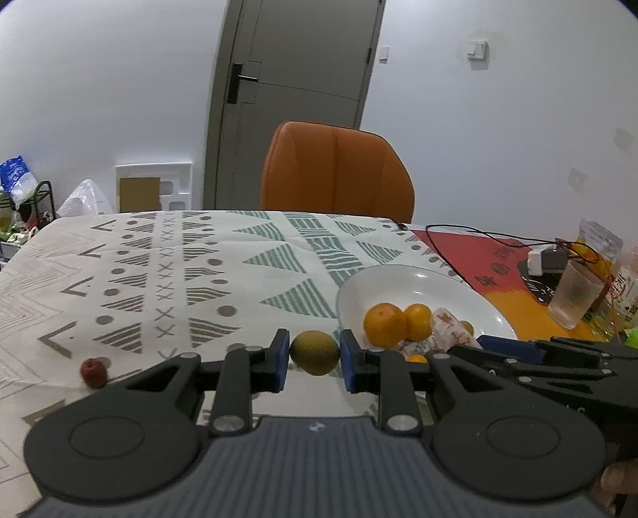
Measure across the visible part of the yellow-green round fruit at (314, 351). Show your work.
Real size ≈ 2.1 cm
Edges: (304, 371), (325, 333)
Apparent size = √((325 − 304)² + (371 − 333)²) = 43 px
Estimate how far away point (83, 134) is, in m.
1.143
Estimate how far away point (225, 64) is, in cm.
125.5
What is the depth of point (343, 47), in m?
1.386
